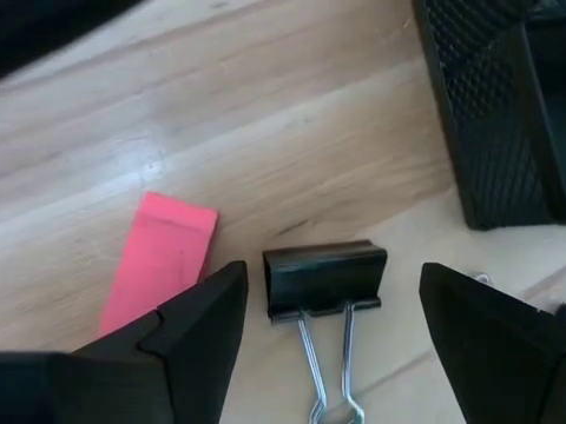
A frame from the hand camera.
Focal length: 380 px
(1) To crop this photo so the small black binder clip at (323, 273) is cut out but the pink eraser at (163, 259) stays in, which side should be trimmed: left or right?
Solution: right
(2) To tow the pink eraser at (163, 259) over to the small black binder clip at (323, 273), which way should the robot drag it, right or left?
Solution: right
